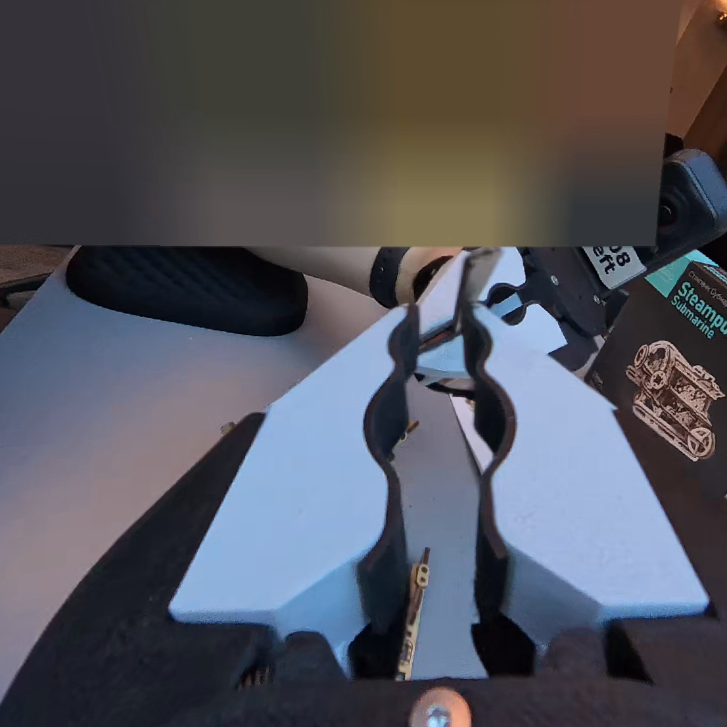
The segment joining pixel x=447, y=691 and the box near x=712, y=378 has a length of 43 centimeters.
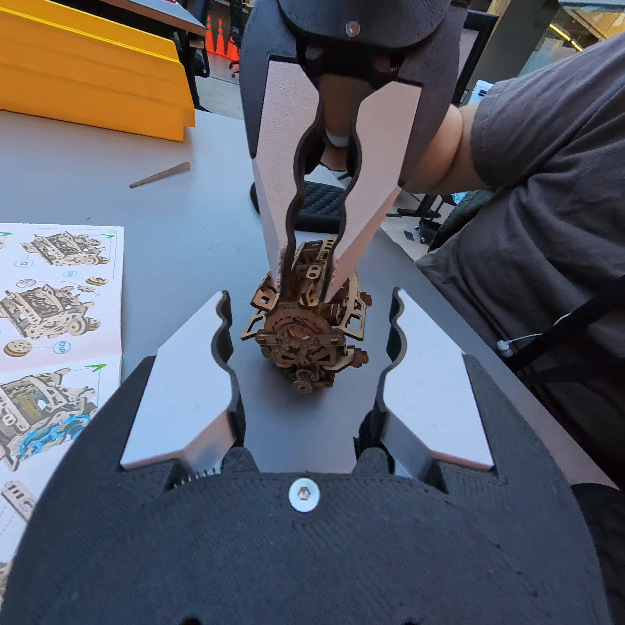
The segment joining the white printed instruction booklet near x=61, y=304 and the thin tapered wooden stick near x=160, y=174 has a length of 23 centimeters.
